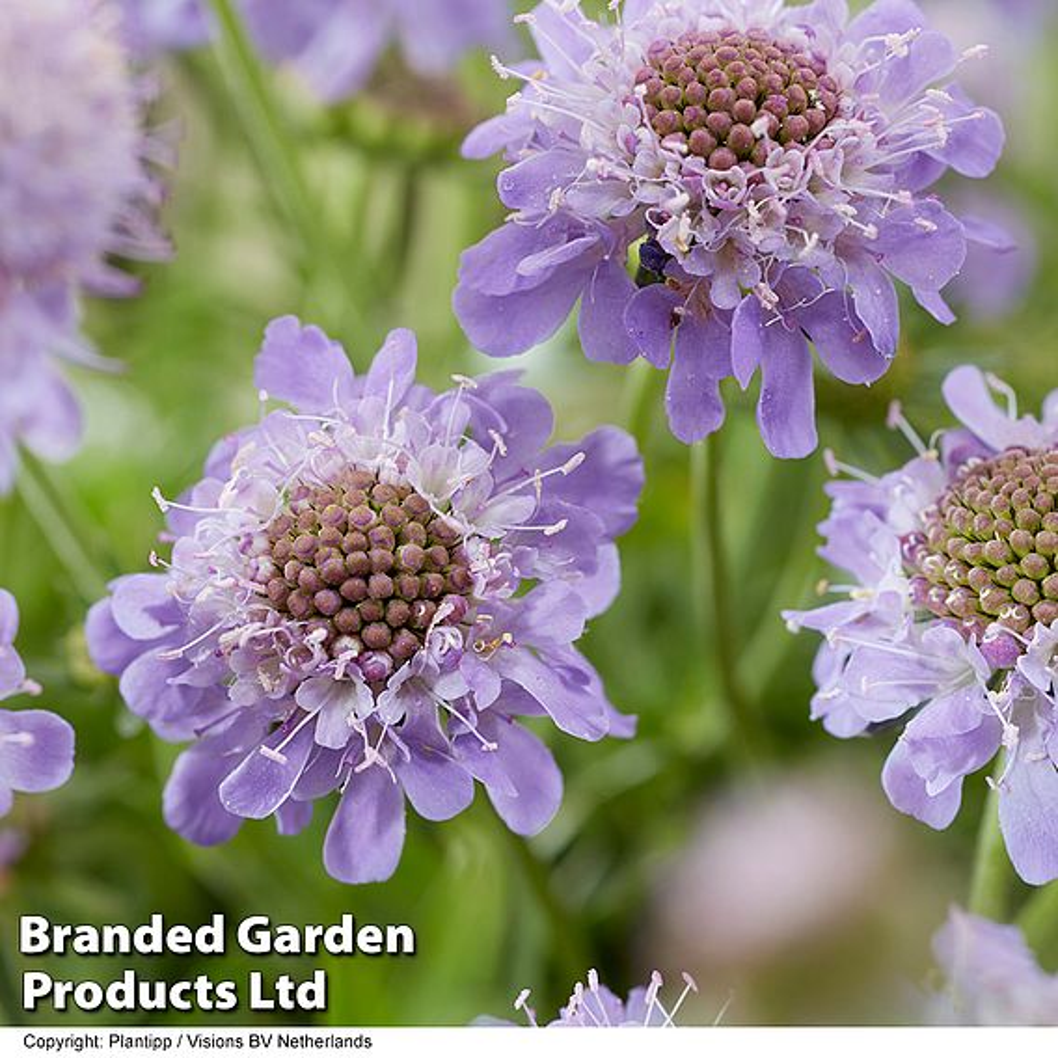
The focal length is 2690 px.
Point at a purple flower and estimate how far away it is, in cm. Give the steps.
Location: (373, 602)
Edge pixels: (166, 809), (613, 429)
Apparent span = √((613 − 166)² + (809 − 429)²) = 587 px
Physical span ≈ 4.7 cm
Depth = focal length × physical span ÷ apparent span = 2690 × 4.7 ÷ 587 = 21.5 cm
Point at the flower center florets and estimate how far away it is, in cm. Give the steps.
Location: (367, 569)
Edge pixels: (280, 515), (459, 623)
Apparent span = √((459 − 280)² + (623 − 515)²) = 209 px
Physical span ≈ 1.6 cm
Depth = focal length × physical span ÷ apparent span = 2690 × 1.6 ÷ 209 = 20.6 cm
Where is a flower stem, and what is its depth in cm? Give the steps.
Location: (721, 591)
Edge pixels: (699, 446), (747, 755)
Apparent span = √((747 − 699)² + (755 − 446)²) = 313 px
Physical span ≈ 2.9 cm
Depth = focal length × physical span ÷ apparent span = 2690 × 2.9 ÷ 313 = 24.9 cm
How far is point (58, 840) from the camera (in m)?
0.281
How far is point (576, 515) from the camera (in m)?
0.216
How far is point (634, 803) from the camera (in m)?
0.299
